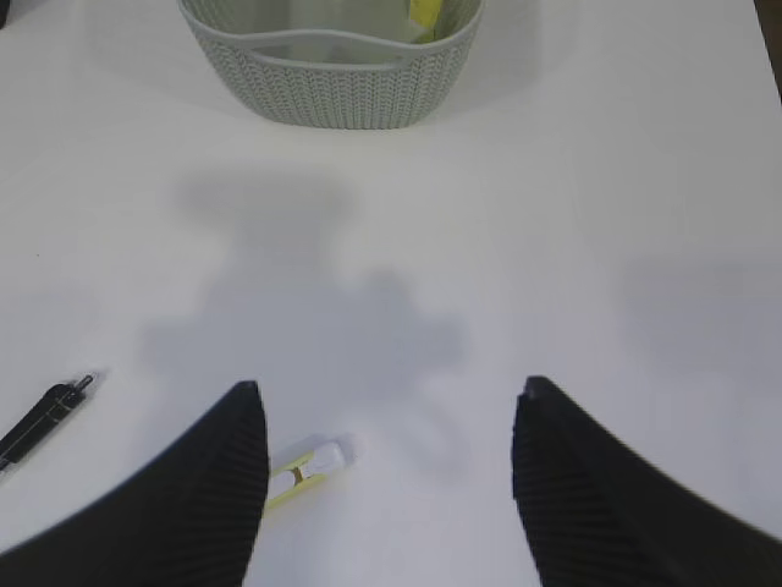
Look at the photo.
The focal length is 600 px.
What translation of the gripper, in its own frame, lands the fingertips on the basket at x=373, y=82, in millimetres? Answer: 3 mm left, 35 mm up, 205 mm forward.
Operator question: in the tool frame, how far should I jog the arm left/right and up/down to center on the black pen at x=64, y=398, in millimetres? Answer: 157 mm left, 108 mm down.
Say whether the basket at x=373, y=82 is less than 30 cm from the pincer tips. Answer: Yes.
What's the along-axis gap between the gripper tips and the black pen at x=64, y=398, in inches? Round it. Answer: 6 in.
